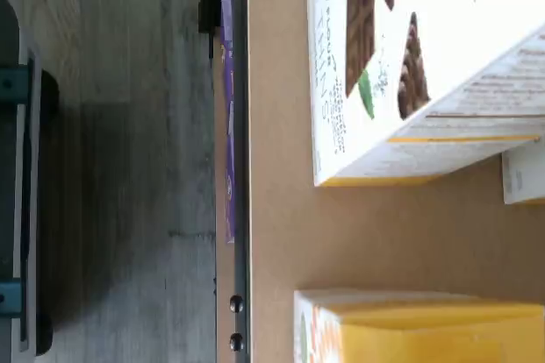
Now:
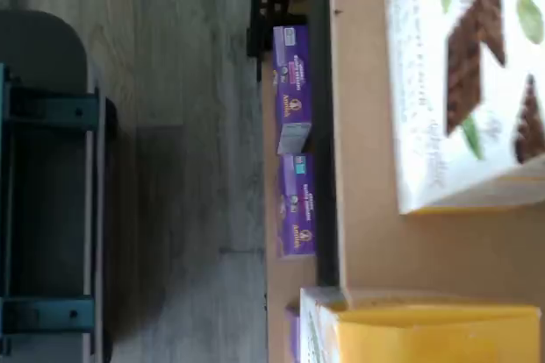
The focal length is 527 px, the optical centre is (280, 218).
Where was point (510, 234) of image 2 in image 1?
[429, 210]
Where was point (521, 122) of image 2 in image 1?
[403, 69]
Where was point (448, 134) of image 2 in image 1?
[347, 94]
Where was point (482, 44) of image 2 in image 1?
out of view
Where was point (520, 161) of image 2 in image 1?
[403, 116]
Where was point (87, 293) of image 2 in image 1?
[16, 276]
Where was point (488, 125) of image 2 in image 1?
[378, 79]
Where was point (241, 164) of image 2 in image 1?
[192, 145]
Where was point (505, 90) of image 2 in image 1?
[391, 35]
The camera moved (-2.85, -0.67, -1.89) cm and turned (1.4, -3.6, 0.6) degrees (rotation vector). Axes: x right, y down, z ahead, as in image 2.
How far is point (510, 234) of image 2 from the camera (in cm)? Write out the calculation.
In image 1: (429, 210)
Lens distortion: small
Corrected for the turn = (429, 210) rotated by (-1.4, 3.6, -0.6) degrees = (465, 221)
Parallax in x = 465 - 510 = -45 px
Pixels from centre = 465 - 280 = 185 px
Depth = (focal length * move right - pixels from centre * move ahead) / parallax = (527 * (-2.85) - 185 * (-1.89)) / (-45) = (-1501.95 - (-349.65)) / (-45) = -1152.3 / (-45) = 25.6 cm
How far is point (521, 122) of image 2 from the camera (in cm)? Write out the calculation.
In image 1: (403, 69)
Lens distortion: small
Corrected for the turn = (403, 69) rotated by (-1.4, 3.6, -0.6) degrees = (436, 79)
Parallax in x = 436 - 521 = -85 px
Pixels from centre = 436 - 280 = 156 px
Depth = (focal length * move right - pixels from centre * move ahead) / parallax = (527 * (-2.85) - 156 * (-1.89)) / (-85) = (-1501.95 - (-294.84)) / (-85) = -1207.11 / (-85) = 14.2 cm
